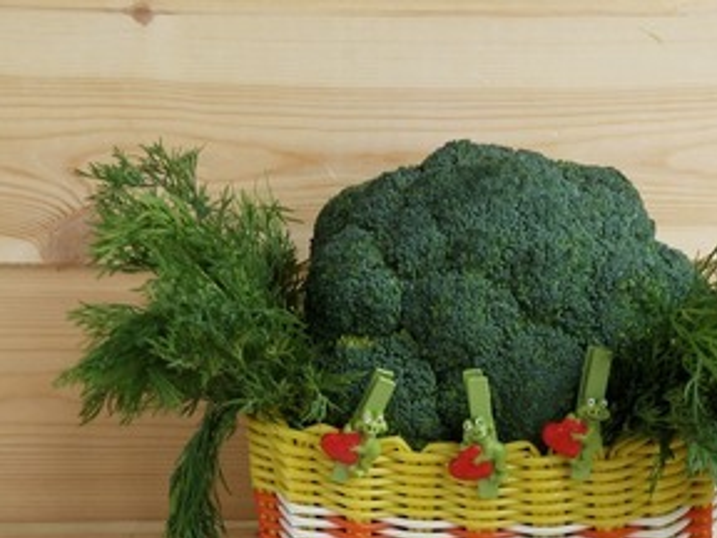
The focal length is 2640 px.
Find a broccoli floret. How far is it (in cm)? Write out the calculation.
Position in the image: (486, 282)
Opposite edges: (307, 312), (685, 257)
Size in pixels = sqrt((685 - 307)^2 + (312 - 257)^2) = 382 px
Physical size ≈ 14.9 cm
Depth = focal length * physical size / size in pixels = 2640 * 14.9 / 382 = 103.0 cm
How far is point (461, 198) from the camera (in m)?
1.033
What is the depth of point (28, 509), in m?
1.227
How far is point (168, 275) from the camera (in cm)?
99.7
